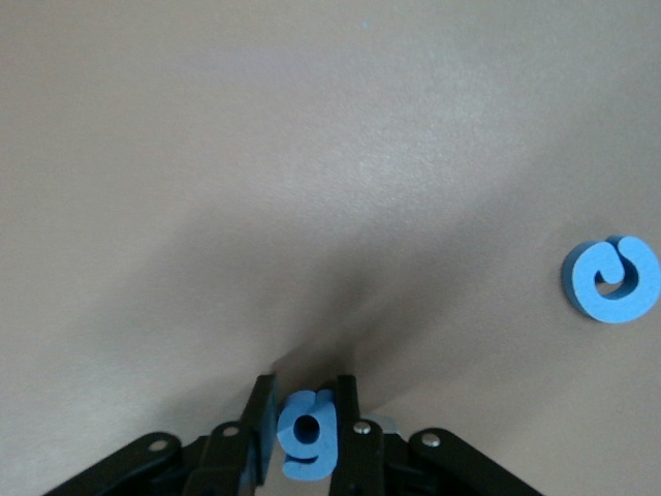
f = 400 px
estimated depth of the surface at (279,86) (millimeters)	153
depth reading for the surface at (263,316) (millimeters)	158
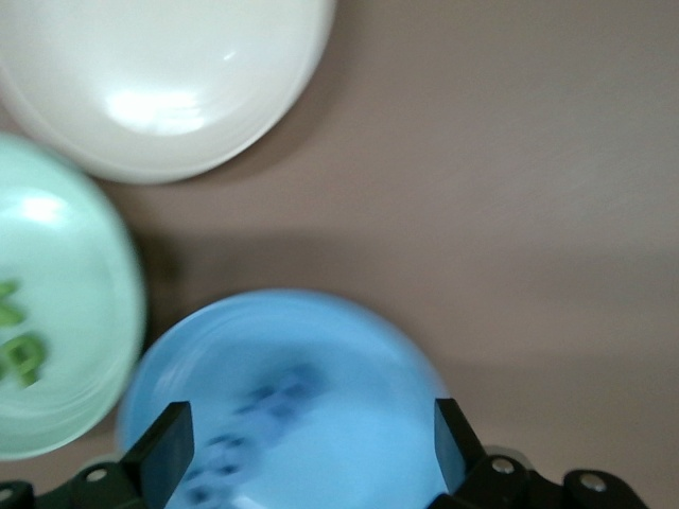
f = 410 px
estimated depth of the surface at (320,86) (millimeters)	246
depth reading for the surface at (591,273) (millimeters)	240
